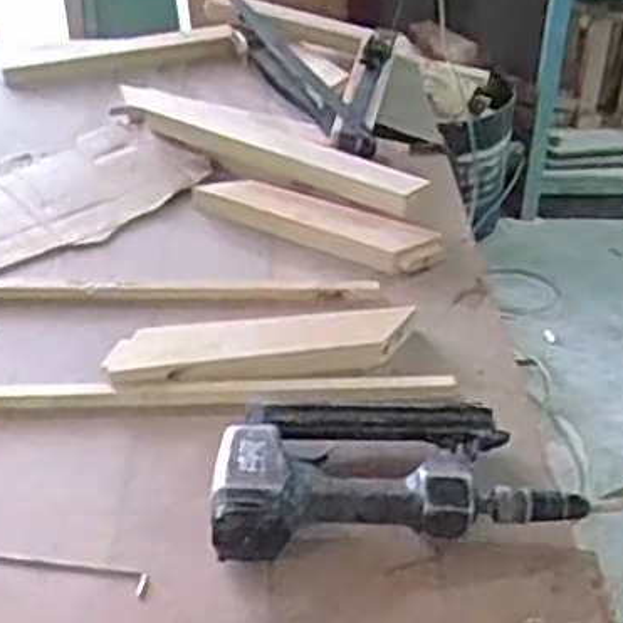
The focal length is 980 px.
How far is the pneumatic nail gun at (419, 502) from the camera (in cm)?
79.1
